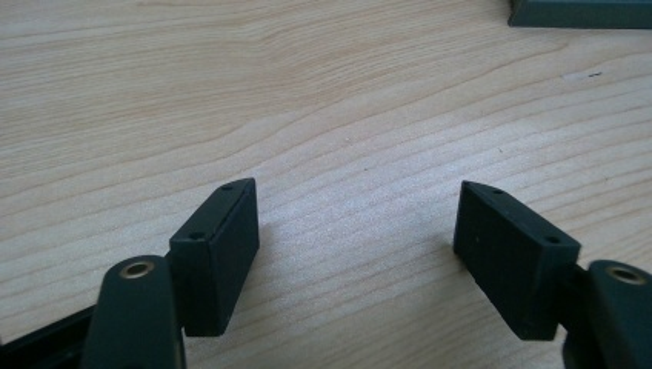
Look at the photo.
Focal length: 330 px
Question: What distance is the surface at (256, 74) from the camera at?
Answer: Roughly 14.8 centimetres

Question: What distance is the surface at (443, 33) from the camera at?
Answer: Roughly 16.3 centimetres

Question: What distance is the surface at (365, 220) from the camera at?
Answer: Roughly 11.5 centimetres

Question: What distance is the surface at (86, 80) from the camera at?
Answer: Roughly 14.5 centimetres

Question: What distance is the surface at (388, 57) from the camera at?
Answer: Roughly 15.4 centimetres

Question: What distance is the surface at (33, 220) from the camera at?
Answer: Roughly 11.4 centimetres

